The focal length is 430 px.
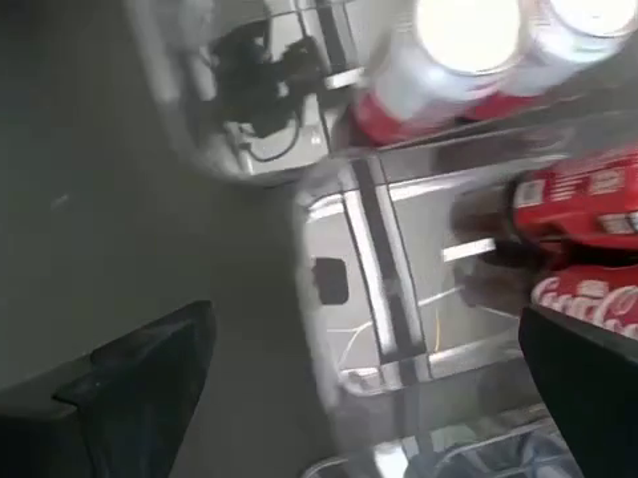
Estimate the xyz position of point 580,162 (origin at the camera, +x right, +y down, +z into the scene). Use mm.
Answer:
(162, -47, 263)

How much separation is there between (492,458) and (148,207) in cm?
30.9

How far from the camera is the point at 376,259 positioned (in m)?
0.31

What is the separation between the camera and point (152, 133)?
0.29 metres

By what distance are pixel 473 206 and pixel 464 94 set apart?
133 millimetres

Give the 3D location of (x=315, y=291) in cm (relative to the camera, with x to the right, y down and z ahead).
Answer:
(-0.2, 3.7, 30.5)

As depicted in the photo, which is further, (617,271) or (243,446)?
(243,446)

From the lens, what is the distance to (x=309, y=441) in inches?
11.90

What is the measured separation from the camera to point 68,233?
0.29 m

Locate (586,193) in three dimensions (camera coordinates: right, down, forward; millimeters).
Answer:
(153, -26, 241)

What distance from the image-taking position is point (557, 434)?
1.067ft

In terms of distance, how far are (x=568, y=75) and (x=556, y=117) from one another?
12.0 cm

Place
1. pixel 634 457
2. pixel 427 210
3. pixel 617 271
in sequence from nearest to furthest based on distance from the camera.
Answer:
1. pixel 634 457
2. pixel 617 271
3. pixel 427 210

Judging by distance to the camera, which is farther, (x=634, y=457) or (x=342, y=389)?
(x=342, y=389)

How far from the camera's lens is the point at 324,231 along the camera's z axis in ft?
1.01

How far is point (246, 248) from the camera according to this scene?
301 mm

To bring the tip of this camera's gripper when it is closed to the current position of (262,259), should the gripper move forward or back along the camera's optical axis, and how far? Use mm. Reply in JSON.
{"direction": "forward", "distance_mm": 193}

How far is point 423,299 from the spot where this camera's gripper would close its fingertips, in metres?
0.22

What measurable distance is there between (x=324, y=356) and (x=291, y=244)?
82 millimetres

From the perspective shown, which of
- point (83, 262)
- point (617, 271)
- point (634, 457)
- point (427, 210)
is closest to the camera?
point (634, 457)

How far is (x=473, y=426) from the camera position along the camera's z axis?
0.32m

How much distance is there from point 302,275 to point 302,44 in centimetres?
16.6

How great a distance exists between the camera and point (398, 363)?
0.31 meters

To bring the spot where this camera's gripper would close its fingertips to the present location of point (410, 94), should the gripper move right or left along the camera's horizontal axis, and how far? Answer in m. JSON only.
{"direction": "right", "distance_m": 0.033}

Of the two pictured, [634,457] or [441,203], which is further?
[441,203]

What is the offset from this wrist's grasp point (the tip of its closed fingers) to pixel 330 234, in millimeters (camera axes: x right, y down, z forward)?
(-4, -22, 199)

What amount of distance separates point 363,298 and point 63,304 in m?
0.20
